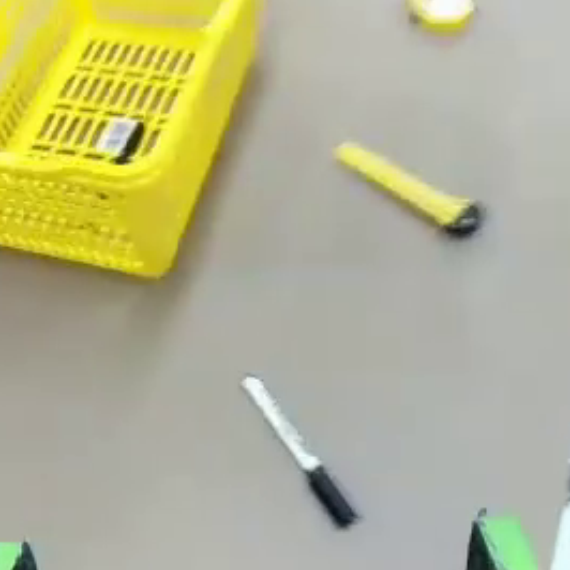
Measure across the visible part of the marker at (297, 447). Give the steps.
Real size ≈ 13.8 cm
Opposite edges: (249, 375), (350, 526)
Size in the image = √((350 - 249)² + (526 - 375)²) = 182 px
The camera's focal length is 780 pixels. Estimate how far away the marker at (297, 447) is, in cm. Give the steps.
Distance from the camera = focal length · real size / size in the image = 780 · 13.8 / 182 = 59.1 cm
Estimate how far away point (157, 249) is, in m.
0.58
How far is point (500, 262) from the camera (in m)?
0.62
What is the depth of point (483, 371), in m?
0.58
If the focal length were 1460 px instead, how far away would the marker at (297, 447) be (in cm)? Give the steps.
Distance from the camera = focal length · real size / size in the image = 1460 · 13.8 / 182 = 110.7 cm
